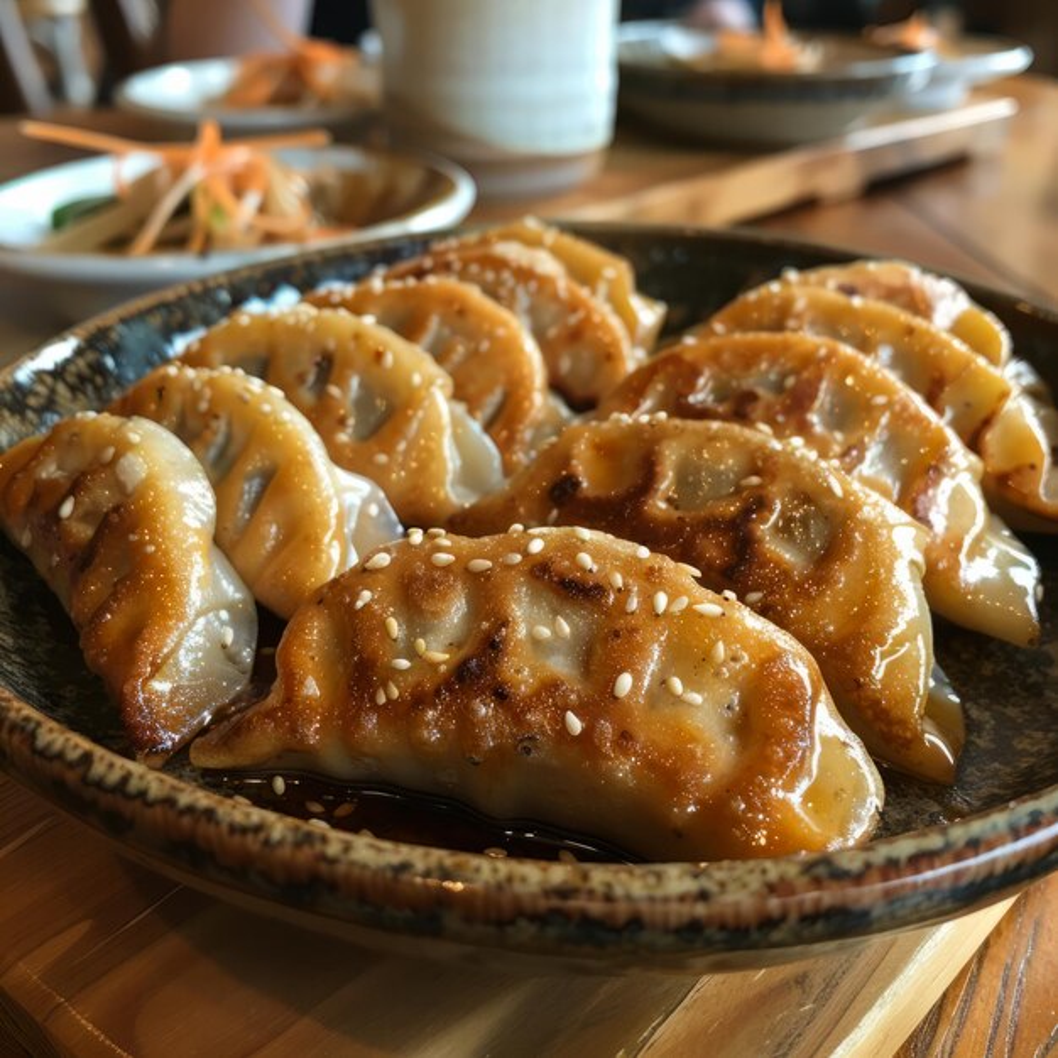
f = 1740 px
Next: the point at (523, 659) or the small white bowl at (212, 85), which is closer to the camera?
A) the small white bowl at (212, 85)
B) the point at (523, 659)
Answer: B)
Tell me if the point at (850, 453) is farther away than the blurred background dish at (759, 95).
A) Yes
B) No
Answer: B)
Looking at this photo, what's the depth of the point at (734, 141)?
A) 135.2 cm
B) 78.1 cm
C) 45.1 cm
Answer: B)
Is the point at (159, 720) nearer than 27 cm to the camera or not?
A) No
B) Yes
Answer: A)
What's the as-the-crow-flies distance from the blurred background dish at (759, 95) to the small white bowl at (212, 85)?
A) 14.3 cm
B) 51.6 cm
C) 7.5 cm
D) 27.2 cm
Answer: D)
